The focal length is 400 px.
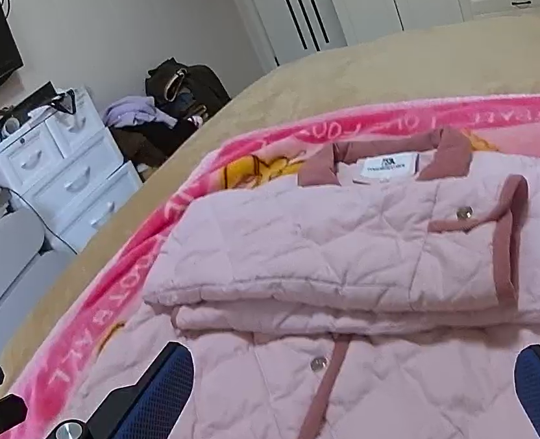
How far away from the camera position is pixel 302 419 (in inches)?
10.78

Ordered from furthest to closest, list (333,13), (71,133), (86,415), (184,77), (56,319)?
(333,13) > (184,77) > (71,133) > (56,319) > (86,415)

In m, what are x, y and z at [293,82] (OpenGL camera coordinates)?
(0.067, 0.478, -1.336)

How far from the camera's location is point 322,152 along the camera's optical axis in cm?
57.8

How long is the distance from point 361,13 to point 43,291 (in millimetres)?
2388

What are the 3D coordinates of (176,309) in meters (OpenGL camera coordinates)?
(-0.106, -0.097, -0.428)

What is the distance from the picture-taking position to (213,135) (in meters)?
1.136

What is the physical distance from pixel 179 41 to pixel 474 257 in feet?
9.287

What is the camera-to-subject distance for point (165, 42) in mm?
2510

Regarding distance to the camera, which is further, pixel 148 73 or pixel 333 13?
pixel 333 13

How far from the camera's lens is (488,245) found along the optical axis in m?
0.261

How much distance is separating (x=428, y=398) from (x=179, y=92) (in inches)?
91.07

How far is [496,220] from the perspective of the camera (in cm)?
28.1

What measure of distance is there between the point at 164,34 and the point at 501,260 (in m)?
2.768

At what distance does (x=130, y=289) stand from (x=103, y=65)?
1.957 m

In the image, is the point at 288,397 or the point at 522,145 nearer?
the point at 288,397

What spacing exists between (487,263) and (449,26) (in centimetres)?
144.6

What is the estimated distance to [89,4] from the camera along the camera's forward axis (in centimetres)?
195.8

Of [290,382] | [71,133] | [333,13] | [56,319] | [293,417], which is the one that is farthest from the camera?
[333,13]

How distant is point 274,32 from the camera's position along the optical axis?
3.298 meters

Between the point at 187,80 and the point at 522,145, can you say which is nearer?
the point at 522,145

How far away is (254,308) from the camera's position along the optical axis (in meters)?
0.366

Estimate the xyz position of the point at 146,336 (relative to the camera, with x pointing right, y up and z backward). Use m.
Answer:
(-0.148, -0.130, -0.434)
